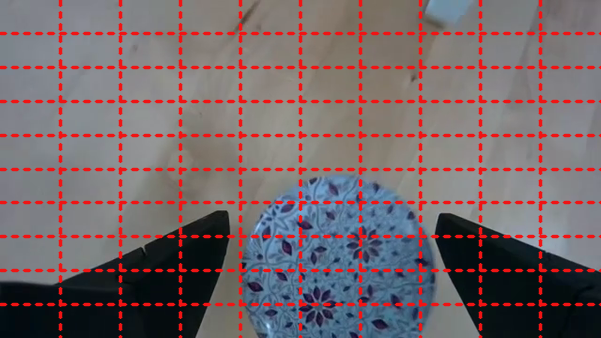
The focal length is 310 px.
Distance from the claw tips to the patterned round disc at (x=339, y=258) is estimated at 1.8 cm.
